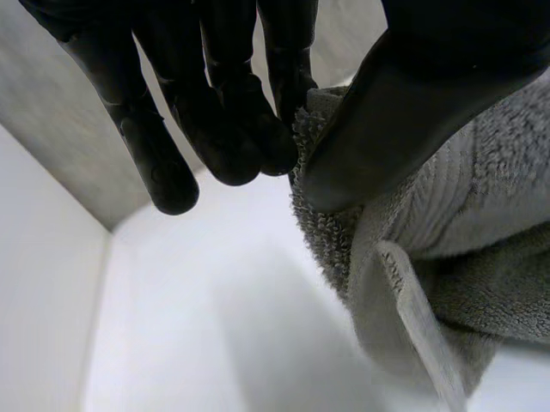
| the point at [131, 381] camera range | 0.363 m |
| the point at [23, 275] / the point at [131, 381] distance | 0.198 m |
| range to the point at [134, 332] | 0.422 m |
| camera-to-point at [23, 275] distance | 0.419 m |
| Distance (the point at [317, 393], the point at [175, 366]) | 0.161 m |
| the point at [317, 393] camera range | 0.263 m |
